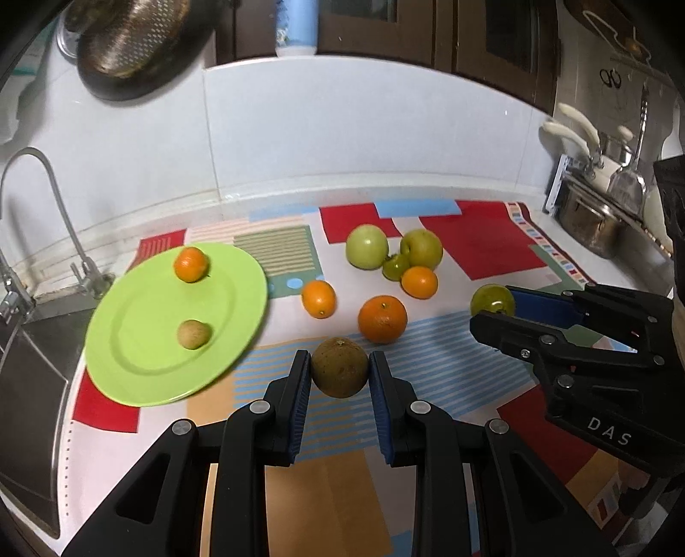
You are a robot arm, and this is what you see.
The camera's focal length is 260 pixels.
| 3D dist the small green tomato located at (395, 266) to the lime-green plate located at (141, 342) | 27.5 cm. |
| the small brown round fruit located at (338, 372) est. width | 2.5 cm. |
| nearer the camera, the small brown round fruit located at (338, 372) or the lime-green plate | The small brown round fruit. |
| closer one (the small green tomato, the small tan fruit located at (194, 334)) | The small tan fruit. |
